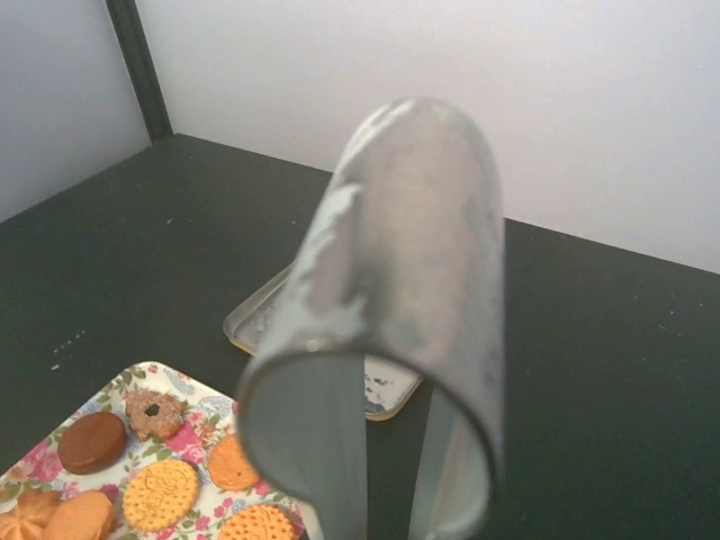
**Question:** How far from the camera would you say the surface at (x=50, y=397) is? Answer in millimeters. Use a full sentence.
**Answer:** Relative to the camera, the surface at (x=50, y=397) sits at a depth of 399 millimeters.

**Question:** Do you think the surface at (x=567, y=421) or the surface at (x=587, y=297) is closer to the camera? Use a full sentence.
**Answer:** In the comparison between the surface at (x=567, y=421) and the surface at (x=587, y=297), the closer to the camera is the surface at (x=567, y=421).

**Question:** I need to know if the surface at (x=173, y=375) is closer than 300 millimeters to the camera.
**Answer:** No

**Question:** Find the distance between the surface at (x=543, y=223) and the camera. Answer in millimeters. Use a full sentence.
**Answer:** The surface at (x=543, y=223) appears at a camera distance of 574 millimeters.

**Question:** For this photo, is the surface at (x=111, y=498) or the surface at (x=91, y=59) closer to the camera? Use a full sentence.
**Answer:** In this photo, of the surface at (x=111, y=498) and the surface at (x=91, y=59), the one closer to the camera is the surface at (x=111, y=498).

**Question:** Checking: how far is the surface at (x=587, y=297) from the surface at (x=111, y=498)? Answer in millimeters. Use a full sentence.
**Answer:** The direct distance between the surface at (x=587, y=297) and the surface at (x=111, y=498) works out to 429 millimeters.

